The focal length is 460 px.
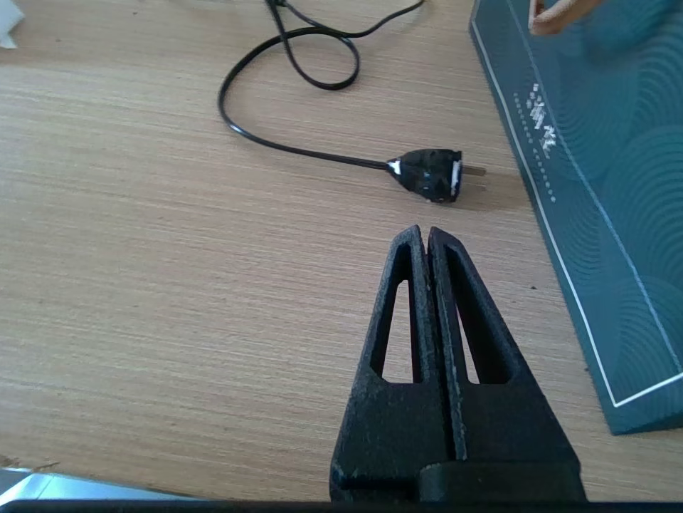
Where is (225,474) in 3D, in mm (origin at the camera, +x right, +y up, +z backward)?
(-47, -90, -194)

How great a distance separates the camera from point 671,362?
15.6cm

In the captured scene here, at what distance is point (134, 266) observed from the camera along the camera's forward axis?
24.7 centimetres

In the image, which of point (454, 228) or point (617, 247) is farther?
point (454, 228)

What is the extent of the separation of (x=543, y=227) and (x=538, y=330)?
0.06 m

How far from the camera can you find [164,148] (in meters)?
0.29

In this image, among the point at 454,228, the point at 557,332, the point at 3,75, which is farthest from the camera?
the point at 3,75

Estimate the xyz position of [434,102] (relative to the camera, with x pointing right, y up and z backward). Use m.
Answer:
(0.063, 0.104, -0.306)

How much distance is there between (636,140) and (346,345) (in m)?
0.15

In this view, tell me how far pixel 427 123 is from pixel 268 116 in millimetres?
103

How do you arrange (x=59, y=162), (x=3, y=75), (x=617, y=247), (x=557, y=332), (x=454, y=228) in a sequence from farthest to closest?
1. (x=3, y=75)
2. (x=59, y=162)
3. (x=454, y=228)
4. (x=557, y=332)
5. (x=617, y=247)

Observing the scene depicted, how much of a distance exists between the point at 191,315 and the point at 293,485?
0.307 feet

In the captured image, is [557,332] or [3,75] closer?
[557,332]

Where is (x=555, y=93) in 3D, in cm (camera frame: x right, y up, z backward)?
(10.5, 8.0, -21.6)

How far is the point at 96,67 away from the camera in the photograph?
331 mm

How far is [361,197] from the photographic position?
266 millimetres

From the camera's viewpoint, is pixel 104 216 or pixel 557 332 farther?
pixel 104 216

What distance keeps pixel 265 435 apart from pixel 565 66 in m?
0.21

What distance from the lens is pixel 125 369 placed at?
0.22m

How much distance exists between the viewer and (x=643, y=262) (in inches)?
6.56

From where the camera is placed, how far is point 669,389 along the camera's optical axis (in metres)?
0.16

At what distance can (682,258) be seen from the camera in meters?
0.15

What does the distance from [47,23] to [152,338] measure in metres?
0.28
